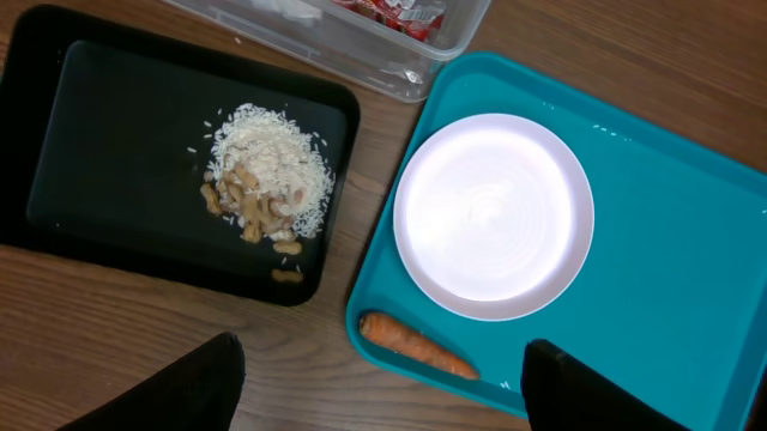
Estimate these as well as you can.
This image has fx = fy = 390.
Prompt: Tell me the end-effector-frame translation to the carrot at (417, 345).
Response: right: 2.9cm / down: 18.2cm / forward: 18.8cm

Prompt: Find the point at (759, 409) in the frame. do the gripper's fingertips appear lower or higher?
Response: higher

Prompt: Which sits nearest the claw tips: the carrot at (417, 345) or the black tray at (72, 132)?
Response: the carrot

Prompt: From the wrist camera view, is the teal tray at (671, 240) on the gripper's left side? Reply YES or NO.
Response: NO

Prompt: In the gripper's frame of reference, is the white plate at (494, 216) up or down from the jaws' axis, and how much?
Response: down: 9.0cm

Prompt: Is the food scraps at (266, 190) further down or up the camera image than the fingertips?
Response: up

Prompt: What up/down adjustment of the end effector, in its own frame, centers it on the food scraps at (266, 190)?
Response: down: 5.7cm

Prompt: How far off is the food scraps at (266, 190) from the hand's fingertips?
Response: 26.9cm

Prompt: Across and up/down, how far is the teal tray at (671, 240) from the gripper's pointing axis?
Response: right: 29.1cm / down: 12.1cm

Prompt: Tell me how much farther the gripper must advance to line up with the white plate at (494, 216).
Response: 26.1cm

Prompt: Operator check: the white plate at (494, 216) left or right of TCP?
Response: right

